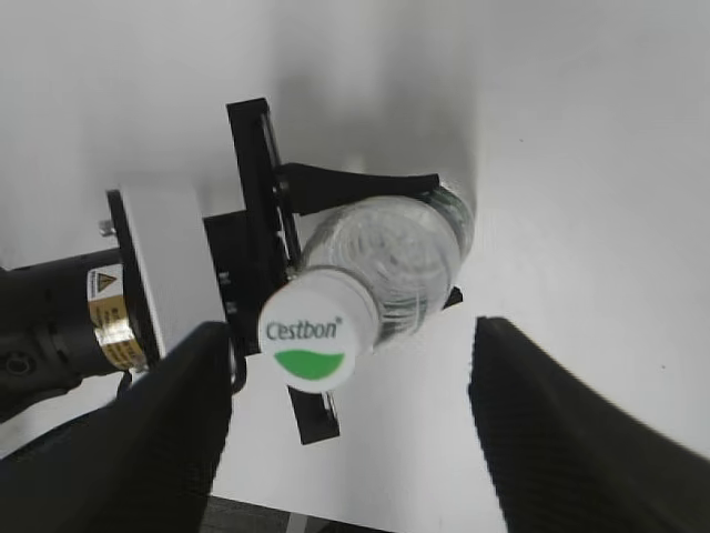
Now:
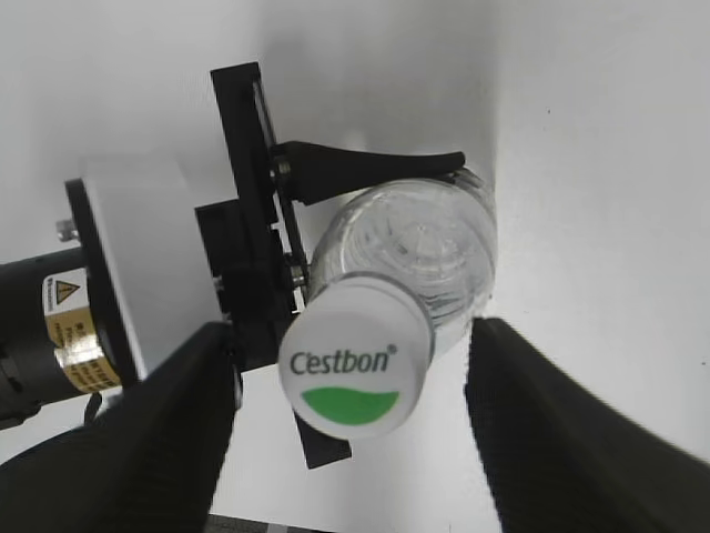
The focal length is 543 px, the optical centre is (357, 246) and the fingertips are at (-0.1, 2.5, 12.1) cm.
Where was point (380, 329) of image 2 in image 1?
[330, 305]
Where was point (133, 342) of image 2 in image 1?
[156, 327]
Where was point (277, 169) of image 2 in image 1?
[278, 186]
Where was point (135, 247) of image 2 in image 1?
[157, 244]
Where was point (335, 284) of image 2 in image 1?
[304, 274]
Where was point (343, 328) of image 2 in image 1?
[304, 304]
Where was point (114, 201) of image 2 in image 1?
[142, 208]
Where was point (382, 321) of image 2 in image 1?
[331, 299]
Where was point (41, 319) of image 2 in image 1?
[85, 303]
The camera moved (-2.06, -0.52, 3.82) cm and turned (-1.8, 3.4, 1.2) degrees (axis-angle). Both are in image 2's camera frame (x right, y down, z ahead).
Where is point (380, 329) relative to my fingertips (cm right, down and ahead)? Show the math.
Match in image 1: (330, 305)
Lens distortion: small
Corrected for the turn = (330, 305) rotated by (1.8, -3.4, -1.2) degrees = (299, 289)
Disparity in x = 299 - 380 = -81 px
Pixels from centre = 299 - 357 = -58 px
Depth = (focal length · move right - pixels from centre · move ahead) / disparity = (543 · (-2.06) - (-58) · 3.82) / (-81) = (-1118.58 - (-221.56)) / (-81) = -897.02 / (-81) = 11.1 cm
Right of the camera = (x - centre x) · depth / focal length = (380 - 357) · 11.1 / 543 = 0.5 cm
Down from the camera = (y - centre y) · depth / focal length = (329 - 246) · 11.1 / 543 = 1.7 cm
From the fingertips = (right, down, depth) - fingertips = (0.5, 1.7, 11.1) - (-0.1, 2.5, 12.1) = (0.6, -0.8, -1.0) cm
If I closed now, would that point be between the fingertips? maybe
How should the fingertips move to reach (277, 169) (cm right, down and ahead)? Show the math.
Match in image 1: (278, 186)
Lens distortion: small
Corrected for the turn = (278, 186) rotated by (1.8, -3.4, -1.2) degrees = (243, 170)
Disparity in x = 243 - 277 = -34 px
Pixels from centre = 243 - 357 = -114 px
Depth = (focal length · move right - pixels from centre · move ahead) / disparity = (543 · (-2.06) - (-114) · 3.82) / (-34) = (-1118.58 - (-435.48)) / (-34) = -683.1 / (-34) = 20.1 cm
Right of the camera = (x - centre x) · depth / focal length = (277 - 357) · 20.1 / 543 = -3.0 cm
Down from the camera = (y - centre y) · depth / focal length = (169 - 246) · 20.1 / 543 = -2.9 cm
From the fingertips = (right, down, depth) - fingertips = (-3.0, -2.9, 20.1) - (-0.1, 2.5, 12.1) = (-2.9, -5.4, 8.0) cm
If I closed now, would that point be between the fingertips? no
